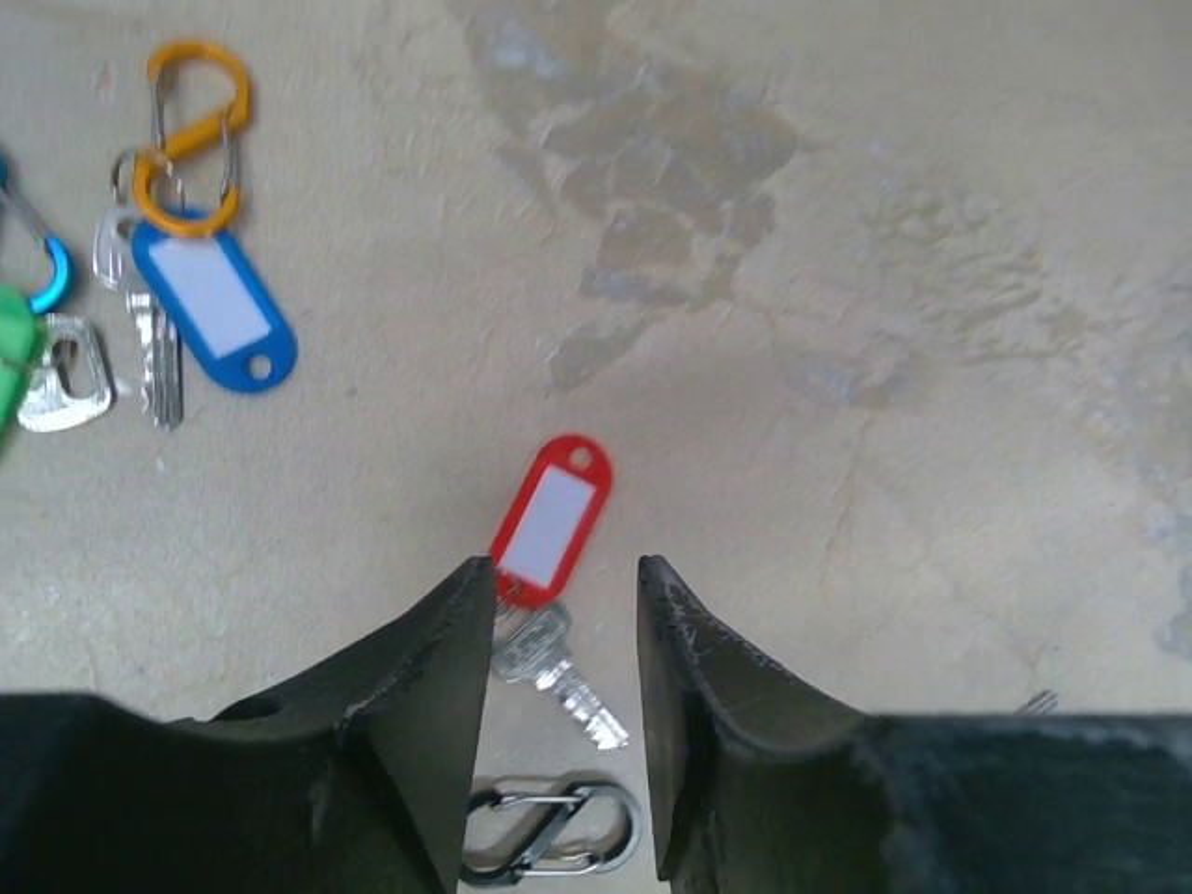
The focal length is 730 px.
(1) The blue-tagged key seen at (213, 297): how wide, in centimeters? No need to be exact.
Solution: 2
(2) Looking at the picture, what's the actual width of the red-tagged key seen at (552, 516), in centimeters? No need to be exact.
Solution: 2
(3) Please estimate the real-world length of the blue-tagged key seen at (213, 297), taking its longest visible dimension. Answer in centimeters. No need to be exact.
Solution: 4
